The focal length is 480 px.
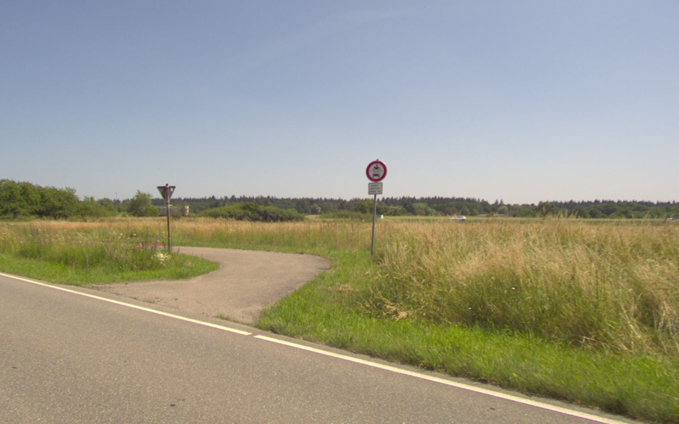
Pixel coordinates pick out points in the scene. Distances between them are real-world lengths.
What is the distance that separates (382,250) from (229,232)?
39.0 ft

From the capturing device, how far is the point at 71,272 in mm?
12271

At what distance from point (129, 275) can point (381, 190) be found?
6990 millimetres

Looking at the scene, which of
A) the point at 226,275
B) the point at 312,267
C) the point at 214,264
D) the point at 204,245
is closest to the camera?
the point at 226,275

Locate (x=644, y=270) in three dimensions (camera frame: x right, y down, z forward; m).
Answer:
(4.80, 0.89, 8.34)

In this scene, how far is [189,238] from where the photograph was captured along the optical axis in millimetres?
24634

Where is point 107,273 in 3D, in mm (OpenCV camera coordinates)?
(-5864, 1518, 11620)

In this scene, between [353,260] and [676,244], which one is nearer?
[676,244]

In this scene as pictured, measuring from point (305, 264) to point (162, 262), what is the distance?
14.3 feet

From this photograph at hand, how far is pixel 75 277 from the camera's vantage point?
37.0 feet

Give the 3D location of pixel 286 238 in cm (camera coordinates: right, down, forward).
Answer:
(-239, 115, 2144)

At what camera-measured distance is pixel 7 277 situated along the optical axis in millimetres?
10929

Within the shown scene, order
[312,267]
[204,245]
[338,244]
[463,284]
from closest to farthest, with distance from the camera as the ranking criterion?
[463,284] < [312,267] < [338,244] < [204,245]

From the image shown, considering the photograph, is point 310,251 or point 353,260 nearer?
point 353,260

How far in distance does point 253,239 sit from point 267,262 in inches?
245

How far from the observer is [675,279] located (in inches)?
266

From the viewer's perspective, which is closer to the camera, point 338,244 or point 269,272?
point 269,272

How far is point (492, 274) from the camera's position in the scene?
7.77m

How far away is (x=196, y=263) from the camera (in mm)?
14289

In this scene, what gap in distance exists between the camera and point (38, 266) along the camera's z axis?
13.2m

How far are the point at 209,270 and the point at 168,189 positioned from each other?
2697 mm

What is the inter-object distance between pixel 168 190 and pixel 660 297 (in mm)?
11528

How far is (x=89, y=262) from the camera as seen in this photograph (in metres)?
12.4
